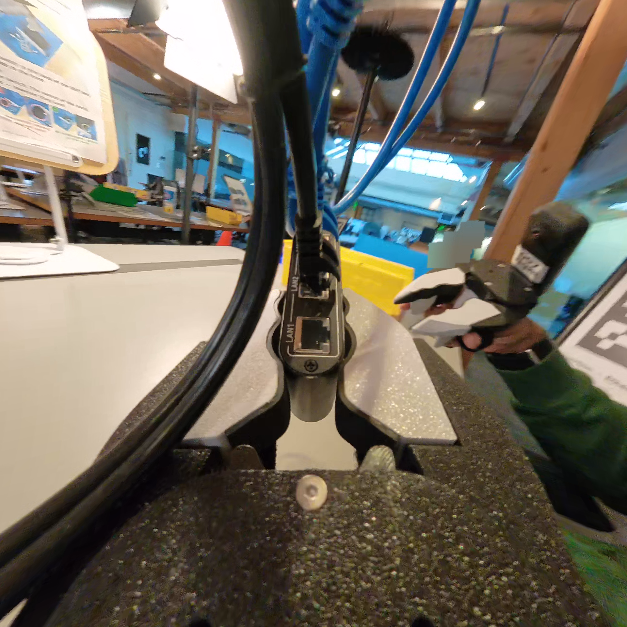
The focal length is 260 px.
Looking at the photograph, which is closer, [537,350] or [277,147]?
[277,147]

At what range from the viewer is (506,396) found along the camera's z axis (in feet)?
4.456

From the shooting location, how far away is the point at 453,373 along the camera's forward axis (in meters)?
0.080

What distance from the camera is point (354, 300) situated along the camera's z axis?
0.378 feet

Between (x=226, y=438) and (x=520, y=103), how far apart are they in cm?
619.5

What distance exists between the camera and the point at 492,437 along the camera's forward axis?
0.063 m

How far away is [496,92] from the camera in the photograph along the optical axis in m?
4.010

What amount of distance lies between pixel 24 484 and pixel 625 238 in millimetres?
4384

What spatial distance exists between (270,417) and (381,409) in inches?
1.16

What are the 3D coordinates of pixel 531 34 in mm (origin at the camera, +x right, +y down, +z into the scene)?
(2391, -3057, 2885)

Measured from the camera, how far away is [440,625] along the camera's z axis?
3.6cm

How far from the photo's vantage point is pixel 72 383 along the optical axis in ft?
0.703

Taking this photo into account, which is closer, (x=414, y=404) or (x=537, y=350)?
(x=414, y=404)

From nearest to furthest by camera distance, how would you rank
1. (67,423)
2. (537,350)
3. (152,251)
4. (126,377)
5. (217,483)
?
(217,483) → (67,423) → (126,377) → (537,350) → (152,251)

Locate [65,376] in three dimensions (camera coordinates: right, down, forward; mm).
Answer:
(-206, 53, 219)

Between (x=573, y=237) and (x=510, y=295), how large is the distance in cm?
7.1

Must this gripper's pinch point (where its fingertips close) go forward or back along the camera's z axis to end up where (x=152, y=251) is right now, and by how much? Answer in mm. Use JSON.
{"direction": "forward", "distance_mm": 486}

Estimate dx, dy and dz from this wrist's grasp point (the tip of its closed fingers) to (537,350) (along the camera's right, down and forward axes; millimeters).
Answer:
(286, 58, 192)

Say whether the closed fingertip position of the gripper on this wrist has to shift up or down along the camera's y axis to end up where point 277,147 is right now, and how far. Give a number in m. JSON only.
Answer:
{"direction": "up", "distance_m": 0.023}

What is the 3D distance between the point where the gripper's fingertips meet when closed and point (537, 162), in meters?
1.854

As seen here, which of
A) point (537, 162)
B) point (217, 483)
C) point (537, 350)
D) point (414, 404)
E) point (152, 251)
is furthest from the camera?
point (537, 162)

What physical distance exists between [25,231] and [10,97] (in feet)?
4.641

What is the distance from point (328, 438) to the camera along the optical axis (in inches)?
8.94

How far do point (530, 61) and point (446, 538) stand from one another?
5.275m

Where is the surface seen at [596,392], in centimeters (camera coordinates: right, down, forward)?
(37.3, 10.4, 34.6)

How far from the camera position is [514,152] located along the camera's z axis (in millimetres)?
4925

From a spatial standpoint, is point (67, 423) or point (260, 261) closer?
point (260, 261)
